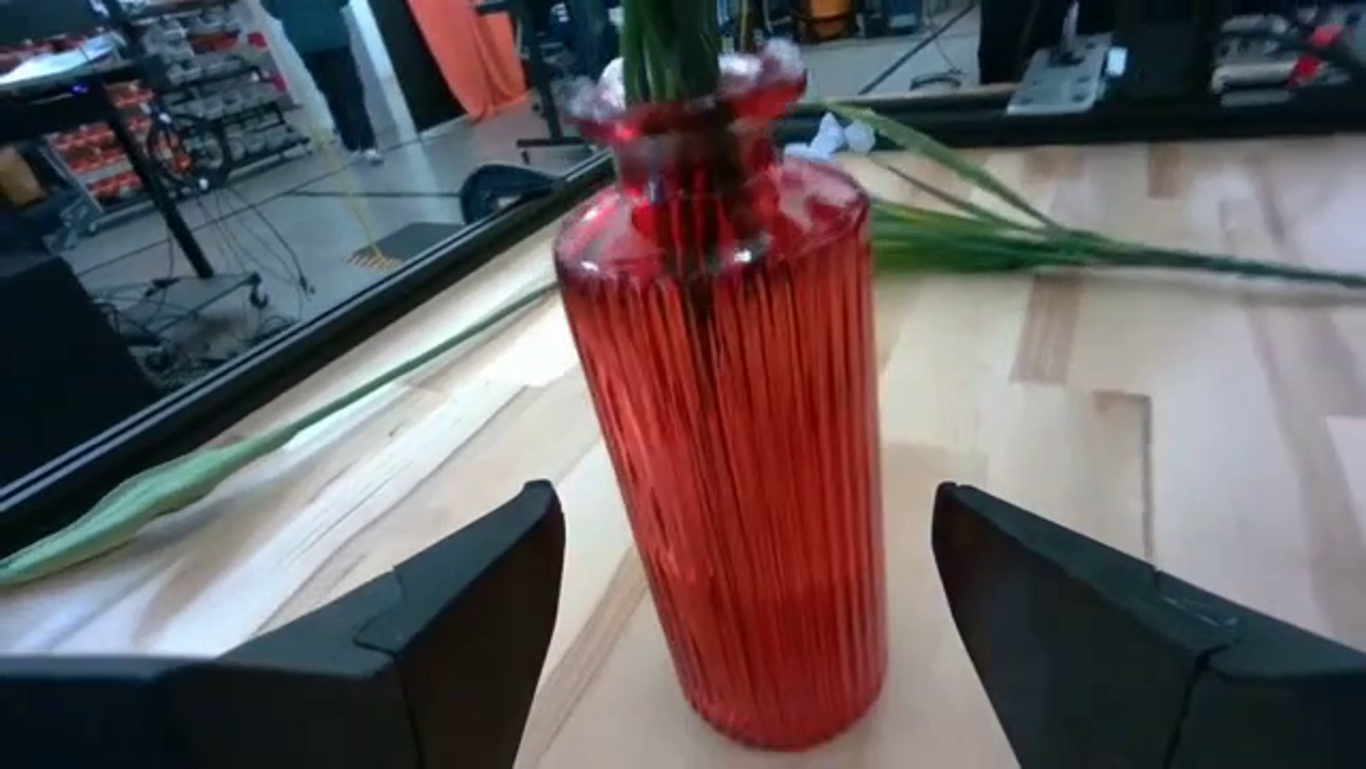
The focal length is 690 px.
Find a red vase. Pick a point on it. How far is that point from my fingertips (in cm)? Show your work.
Where the fingertips would meet: pixel (753, 511), depth ≈ 11.0 cm
Red vase: pixel (713, 255), depth ≈ 9.3 cm
Forward = object depth − fingertip depth = 9.3 − 11.0 = -1.7 cm
Right of the fingertips ≈ -0.7 cm
Down from the fingertips ≈ -3.7 cm
Total distance = √(forward² + right² + down²) = √((-1.7)² + (-0.7)² + (-3.7)²) = 4.1 cm
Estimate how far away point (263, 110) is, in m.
4.97
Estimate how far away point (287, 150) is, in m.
5.13
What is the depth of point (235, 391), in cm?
31.9
